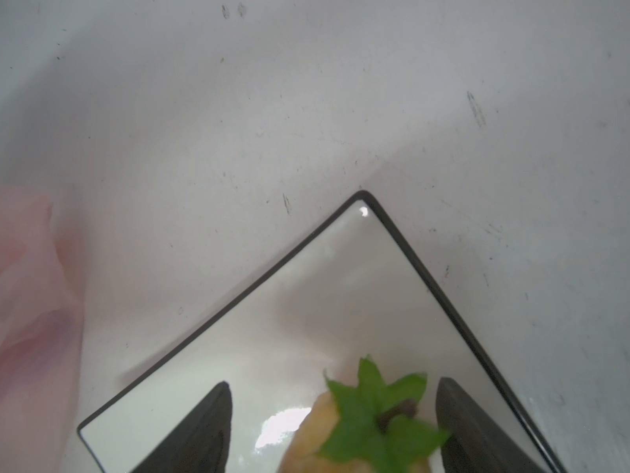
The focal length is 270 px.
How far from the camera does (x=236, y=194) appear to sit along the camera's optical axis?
15.0 cm

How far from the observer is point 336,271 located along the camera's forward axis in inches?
4.81

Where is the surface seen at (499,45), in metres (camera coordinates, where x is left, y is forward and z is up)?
(-0.075, 0.109, 0.073)

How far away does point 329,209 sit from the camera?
5.08 inches

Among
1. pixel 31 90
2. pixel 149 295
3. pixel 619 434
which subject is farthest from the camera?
pixel 31 90

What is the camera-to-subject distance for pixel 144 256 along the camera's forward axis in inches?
6.81

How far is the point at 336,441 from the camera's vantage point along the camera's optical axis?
0.093m

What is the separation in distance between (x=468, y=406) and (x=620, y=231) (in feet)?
0.265

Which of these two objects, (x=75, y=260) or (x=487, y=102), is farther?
(x=75, y=260)

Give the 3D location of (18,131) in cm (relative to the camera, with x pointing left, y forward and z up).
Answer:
(26.5, 23.6, 8.8)

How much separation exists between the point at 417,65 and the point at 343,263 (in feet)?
0.294

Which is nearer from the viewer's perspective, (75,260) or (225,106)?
(225,106)

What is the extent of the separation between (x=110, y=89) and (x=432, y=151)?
23.0cm

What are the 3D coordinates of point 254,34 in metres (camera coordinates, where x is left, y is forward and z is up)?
(0.035, 0.154, 0.109)

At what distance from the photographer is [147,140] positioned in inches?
7.08

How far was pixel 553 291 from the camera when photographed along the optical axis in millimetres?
98

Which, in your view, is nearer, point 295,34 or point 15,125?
point 295,34

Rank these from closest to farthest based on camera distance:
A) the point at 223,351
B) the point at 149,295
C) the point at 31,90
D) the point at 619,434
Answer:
the point at 619,434
the point at 223,351
the point at 149,295
the point at 31,90

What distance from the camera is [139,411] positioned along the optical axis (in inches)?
6.22

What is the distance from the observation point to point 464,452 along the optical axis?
0.238 ft

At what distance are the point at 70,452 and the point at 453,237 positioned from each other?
28.0 cm

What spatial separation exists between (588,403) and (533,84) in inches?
4.41

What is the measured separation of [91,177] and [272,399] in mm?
200
